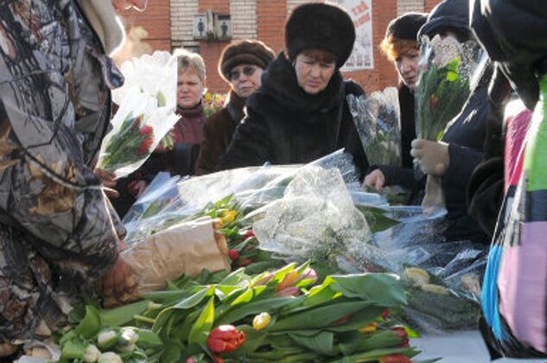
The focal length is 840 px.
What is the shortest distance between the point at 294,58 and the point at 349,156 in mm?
1185

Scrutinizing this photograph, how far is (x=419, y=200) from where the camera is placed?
119 inches

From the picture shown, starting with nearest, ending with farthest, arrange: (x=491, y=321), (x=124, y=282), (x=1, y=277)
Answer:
(x=491, y=321) → (x=1, y=277) → (x=124, y=282)

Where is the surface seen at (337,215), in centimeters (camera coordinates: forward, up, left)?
(230, -9, -18)

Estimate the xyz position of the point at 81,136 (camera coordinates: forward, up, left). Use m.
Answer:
(1.85, 0.10, 0.42)

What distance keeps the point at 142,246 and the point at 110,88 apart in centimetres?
44

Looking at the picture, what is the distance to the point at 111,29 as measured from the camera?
1.87 m

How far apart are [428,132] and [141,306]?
116 cm

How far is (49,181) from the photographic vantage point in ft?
5.49

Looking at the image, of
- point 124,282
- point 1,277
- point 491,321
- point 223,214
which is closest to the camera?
point 491,321

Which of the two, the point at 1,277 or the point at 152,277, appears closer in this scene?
the point at 1,277

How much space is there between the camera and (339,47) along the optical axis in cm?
382

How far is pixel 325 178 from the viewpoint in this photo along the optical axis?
2.40 metres

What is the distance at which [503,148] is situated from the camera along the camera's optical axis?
215 cm

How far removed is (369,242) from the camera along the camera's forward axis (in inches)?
92.5

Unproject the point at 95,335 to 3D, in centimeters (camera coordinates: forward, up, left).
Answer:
(179, -33, 38)

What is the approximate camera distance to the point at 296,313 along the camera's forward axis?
1.88 metres

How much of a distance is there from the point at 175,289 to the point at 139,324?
6.1 inches

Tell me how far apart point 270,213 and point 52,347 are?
74cm

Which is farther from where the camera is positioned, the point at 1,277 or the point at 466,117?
the point at 466,117

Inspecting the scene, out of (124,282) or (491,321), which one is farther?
(124,282)

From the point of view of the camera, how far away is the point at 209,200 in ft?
8.77

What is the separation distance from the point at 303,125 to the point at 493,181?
1980mm
